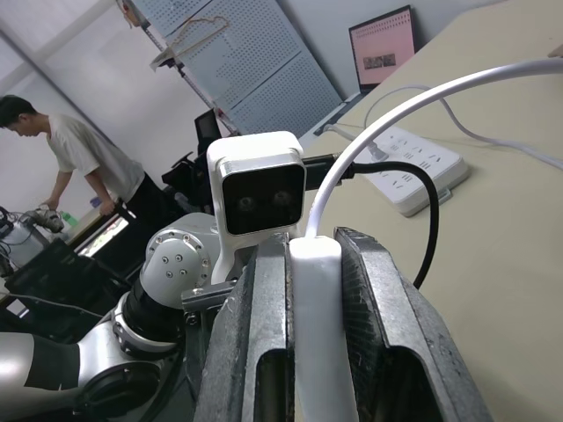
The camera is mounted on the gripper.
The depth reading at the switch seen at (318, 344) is 85mm.
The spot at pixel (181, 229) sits 271mm from the camera.
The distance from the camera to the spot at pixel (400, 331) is 62mm.
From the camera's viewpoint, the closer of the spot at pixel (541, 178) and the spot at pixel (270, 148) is the spot at pixel (270, 148).
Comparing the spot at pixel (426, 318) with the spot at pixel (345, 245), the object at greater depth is the spot at pixel (345, 245).
